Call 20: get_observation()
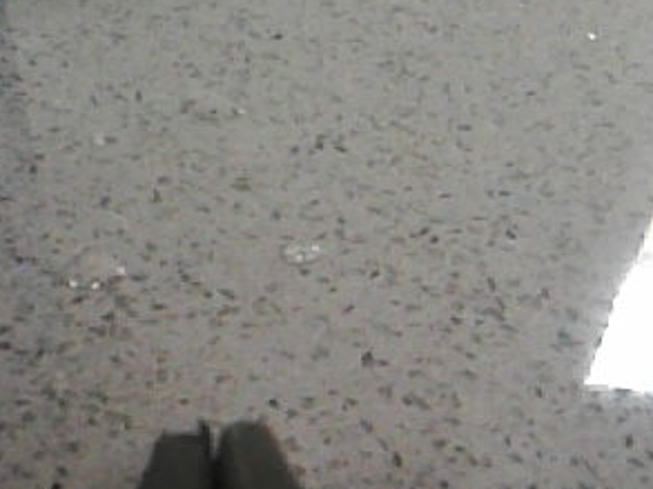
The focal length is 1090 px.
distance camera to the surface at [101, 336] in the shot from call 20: 184 mm
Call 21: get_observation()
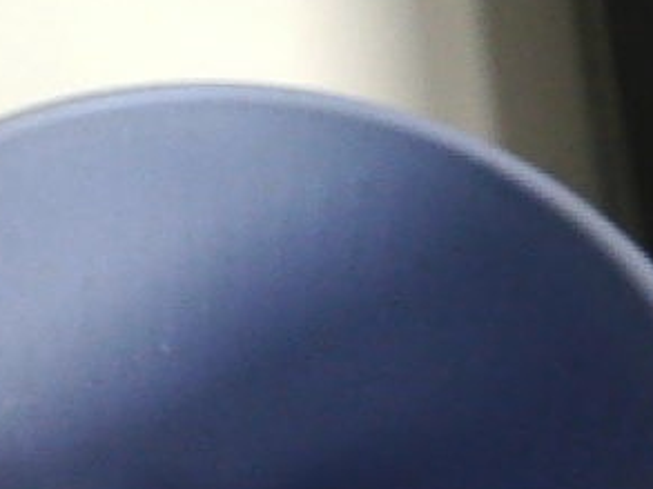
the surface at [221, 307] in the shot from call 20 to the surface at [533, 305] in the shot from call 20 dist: 60 mm
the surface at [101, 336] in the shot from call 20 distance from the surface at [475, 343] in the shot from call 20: 67 mm
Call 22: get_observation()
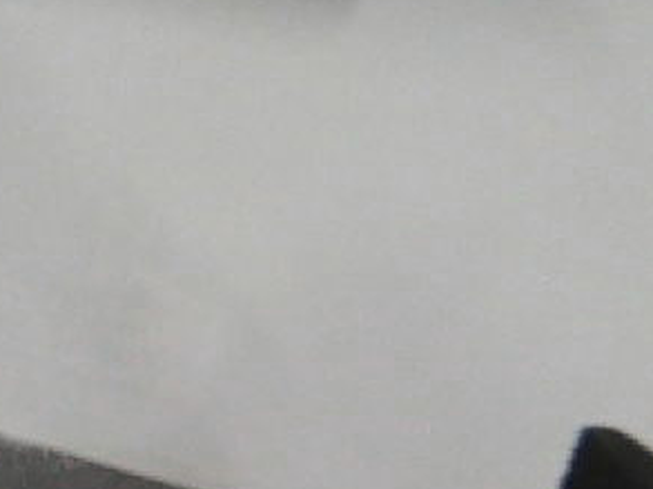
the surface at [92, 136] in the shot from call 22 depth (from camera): 490 mm
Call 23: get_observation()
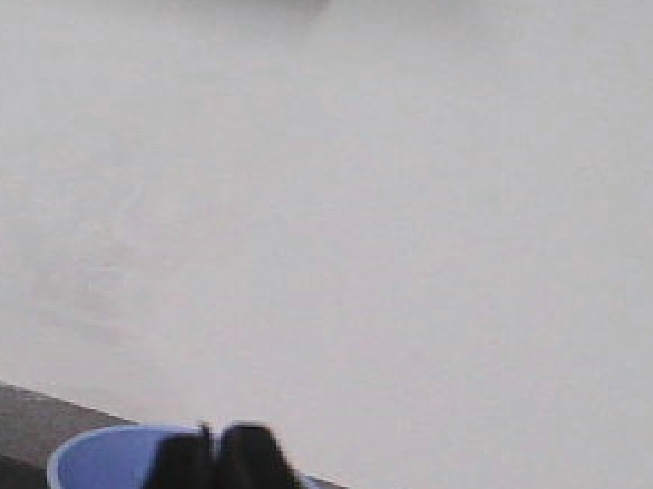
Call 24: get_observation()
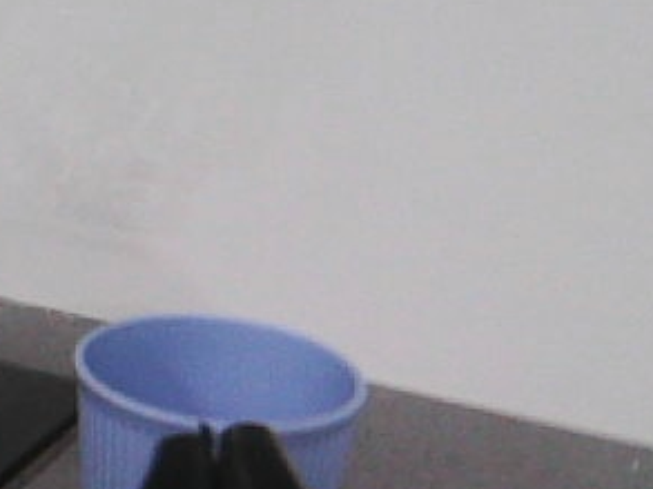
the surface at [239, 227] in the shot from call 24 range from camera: 589 mm
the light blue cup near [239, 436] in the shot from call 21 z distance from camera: 133 mm
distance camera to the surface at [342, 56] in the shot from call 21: 333 mm
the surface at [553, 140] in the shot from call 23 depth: 554 mm
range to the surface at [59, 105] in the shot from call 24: 596 mm
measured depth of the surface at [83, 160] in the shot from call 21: 105 mm
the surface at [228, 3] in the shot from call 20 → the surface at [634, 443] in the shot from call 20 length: 150 mm
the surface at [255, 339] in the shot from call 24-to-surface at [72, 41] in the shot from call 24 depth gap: 252 mm
